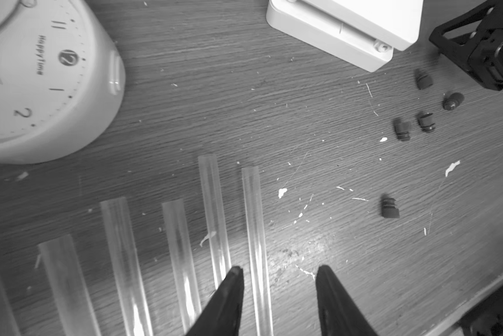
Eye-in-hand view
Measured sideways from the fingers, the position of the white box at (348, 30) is 3.0 inches right.
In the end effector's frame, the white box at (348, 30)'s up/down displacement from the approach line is 4.6 inches up.
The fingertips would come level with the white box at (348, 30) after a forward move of 6.7 inches.
